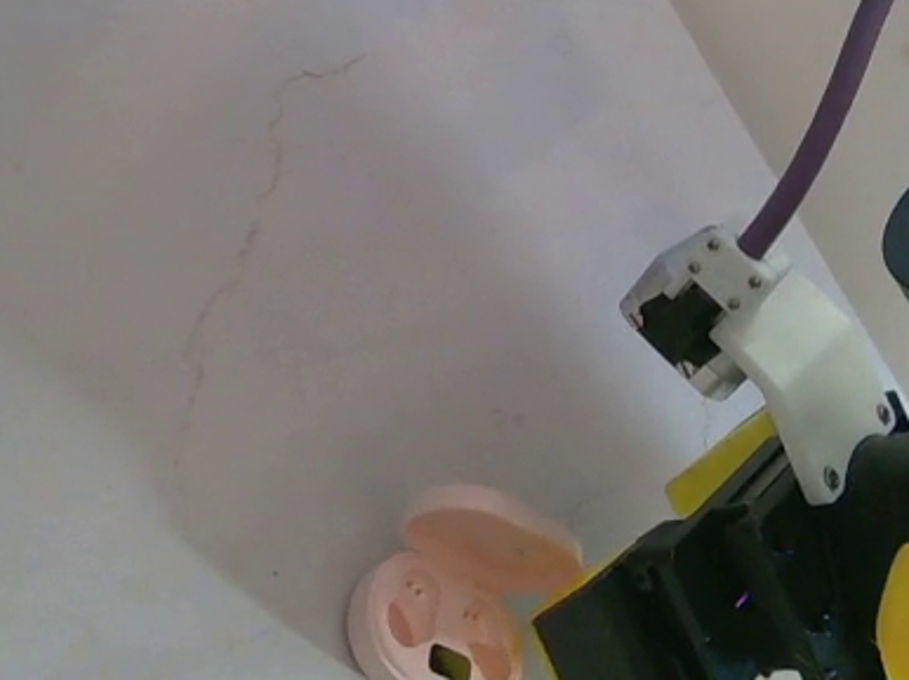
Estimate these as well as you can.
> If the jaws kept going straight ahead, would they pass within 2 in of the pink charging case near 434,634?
no
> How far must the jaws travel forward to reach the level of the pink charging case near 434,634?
about 0.125 m
